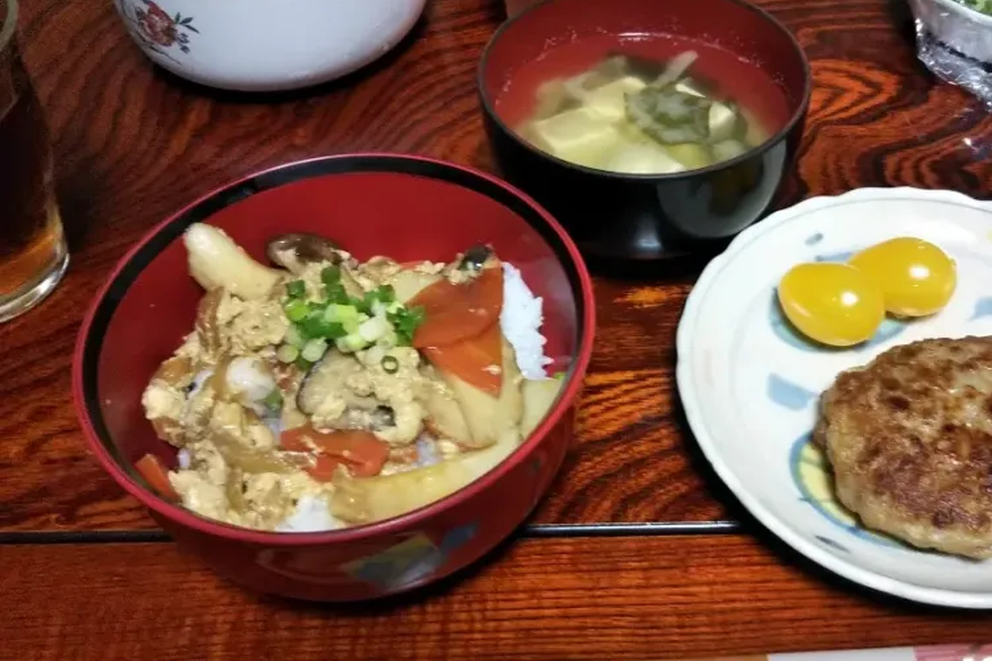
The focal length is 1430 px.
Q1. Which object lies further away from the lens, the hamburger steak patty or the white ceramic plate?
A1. white ceramic plate

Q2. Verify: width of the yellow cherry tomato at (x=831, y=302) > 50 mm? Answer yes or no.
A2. no

